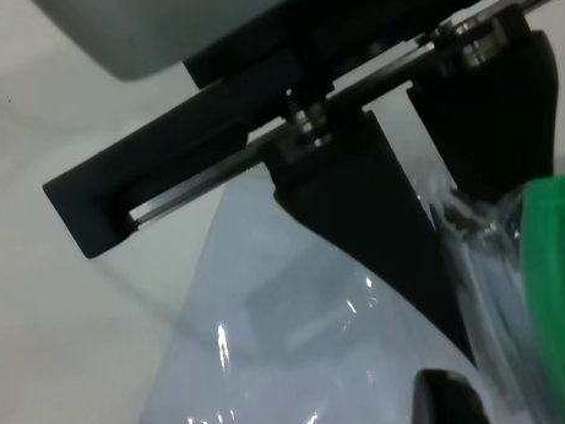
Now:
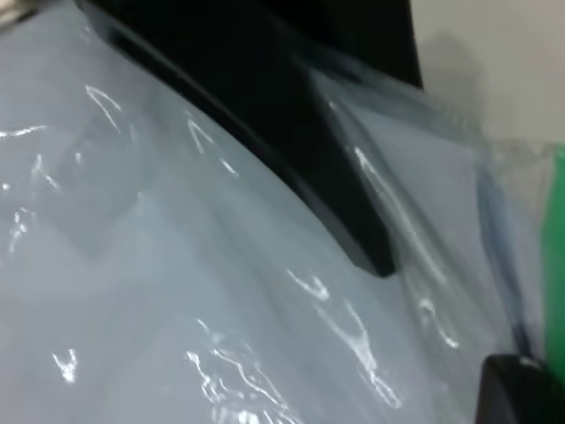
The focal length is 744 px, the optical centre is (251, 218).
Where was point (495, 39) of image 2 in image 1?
out of view
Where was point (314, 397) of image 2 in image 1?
out of view
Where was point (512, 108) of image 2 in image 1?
out of view
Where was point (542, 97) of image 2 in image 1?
out of view
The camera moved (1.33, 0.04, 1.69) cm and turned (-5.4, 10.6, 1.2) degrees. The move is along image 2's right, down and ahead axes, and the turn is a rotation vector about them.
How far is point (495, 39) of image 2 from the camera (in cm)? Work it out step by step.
In image 1: out of view, so can't triangulate
Depth by eye ≈ 23.5 cm
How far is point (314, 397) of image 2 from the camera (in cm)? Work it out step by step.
In image 1: out of view, so can't triangulate
Depth by eye ≈ 21.6 cm
